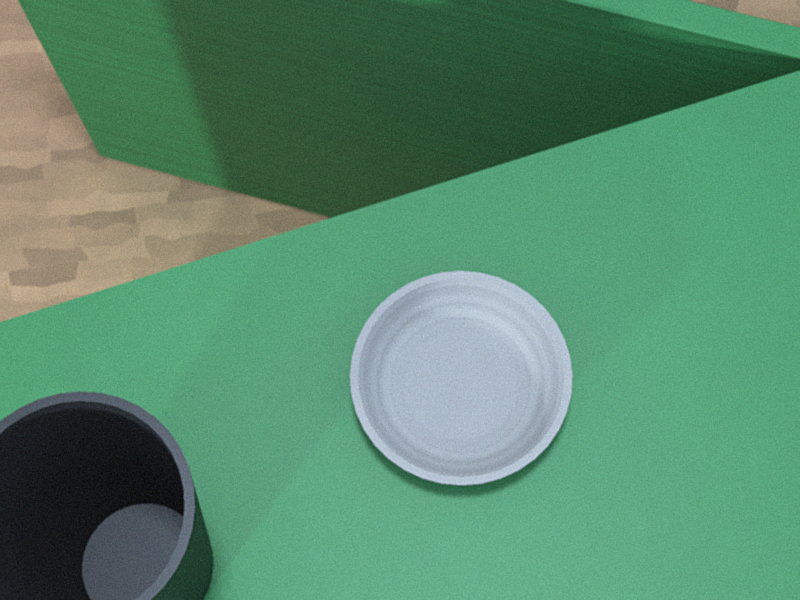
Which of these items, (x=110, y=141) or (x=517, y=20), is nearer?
(x=517, y=20)

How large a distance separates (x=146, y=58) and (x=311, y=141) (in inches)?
4.08

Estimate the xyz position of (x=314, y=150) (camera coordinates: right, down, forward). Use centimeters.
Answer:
(-4.9, -8.6, 83.4)

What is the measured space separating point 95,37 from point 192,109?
76 millimetres

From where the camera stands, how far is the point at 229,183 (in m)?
0.925

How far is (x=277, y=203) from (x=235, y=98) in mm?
147

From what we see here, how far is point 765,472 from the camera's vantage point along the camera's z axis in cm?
53.8

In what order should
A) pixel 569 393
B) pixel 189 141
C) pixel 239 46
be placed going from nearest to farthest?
pixel 569 393, pixel 239 46, pixel 189 141

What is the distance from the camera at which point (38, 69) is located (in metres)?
0.972

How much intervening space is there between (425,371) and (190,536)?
15.0 centimetres

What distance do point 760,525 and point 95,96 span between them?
0.492 m

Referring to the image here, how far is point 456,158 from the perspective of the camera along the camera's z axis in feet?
2.581

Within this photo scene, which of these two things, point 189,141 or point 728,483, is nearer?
point 728,483

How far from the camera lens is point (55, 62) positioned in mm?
824

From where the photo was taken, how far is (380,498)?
53.9 centimetres

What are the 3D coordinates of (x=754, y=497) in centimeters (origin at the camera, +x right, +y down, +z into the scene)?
(13.1, 7.3, 53.5)

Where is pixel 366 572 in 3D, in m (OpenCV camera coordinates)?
(-0.012, 0.100, 0.530)

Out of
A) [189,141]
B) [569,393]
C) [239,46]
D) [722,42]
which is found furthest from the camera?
[189,141]

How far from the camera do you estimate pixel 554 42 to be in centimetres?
64.0

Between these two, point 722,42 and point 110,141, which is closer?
point 722,42

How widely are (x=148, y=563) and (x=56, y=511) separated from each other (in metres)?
0.048

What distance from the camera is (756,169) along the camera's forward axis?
577 millimetres

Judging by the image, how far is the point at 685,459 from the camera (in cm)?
54.1
